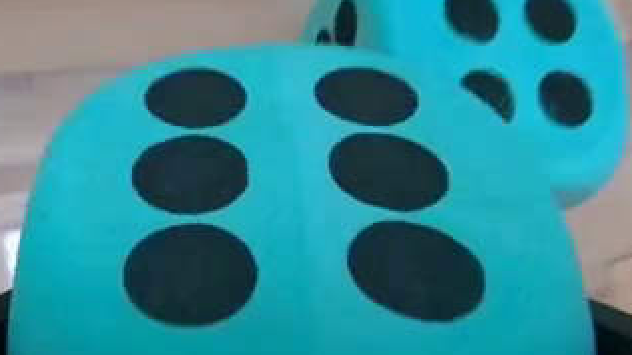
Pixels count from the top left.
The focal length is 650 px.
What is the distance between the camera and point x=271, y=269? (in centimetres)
7.7 cm

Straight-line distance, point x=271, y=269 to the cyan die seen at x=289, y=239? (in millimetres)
5 mm

